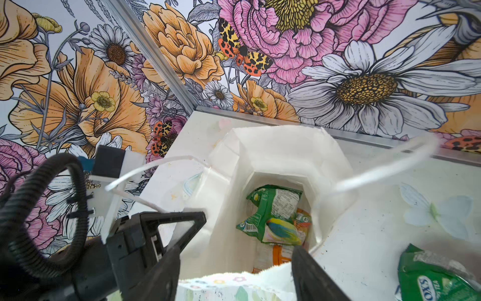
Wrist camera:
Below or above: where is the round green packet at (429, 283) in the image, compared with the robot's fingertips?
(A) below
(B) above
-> A
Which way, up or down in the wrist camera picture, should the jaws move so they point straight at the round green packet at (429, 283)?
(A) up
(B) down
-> B
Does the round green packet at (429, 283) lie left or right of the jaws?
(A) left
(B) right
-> B
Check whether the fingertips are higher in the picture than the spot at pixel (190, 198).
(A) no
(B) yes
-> A
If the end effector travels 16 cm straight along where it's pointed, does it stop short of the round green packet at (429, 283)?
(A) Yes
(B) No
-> B
